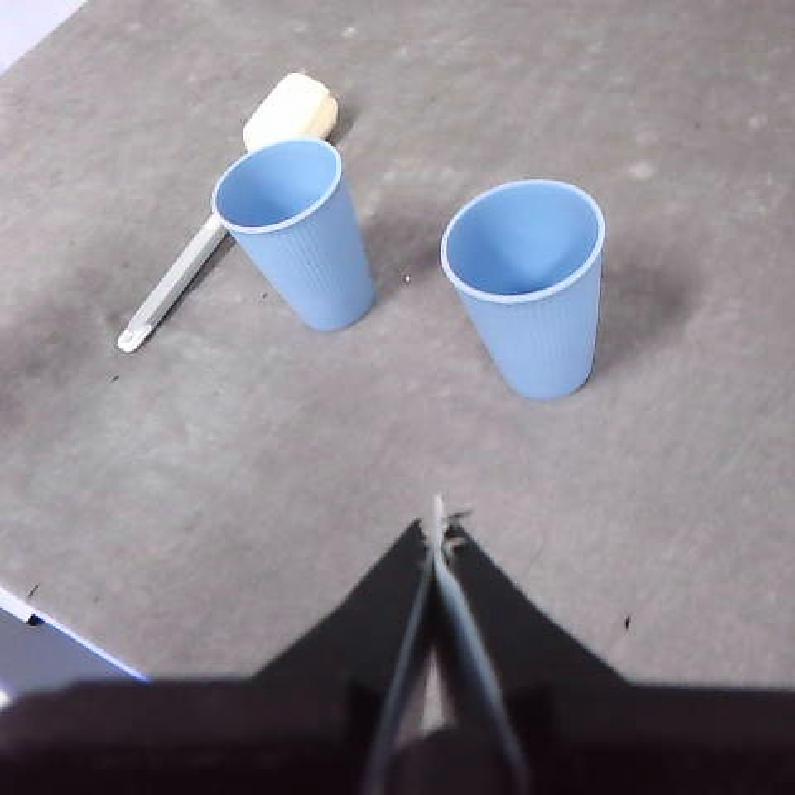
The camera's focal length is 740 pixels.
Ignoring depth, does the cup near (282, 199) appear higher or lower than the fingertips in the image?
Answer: higher
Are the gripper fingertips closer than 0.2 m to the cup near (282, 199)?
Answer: no
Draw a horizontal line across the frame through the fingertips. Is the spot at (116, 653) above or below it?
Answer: below
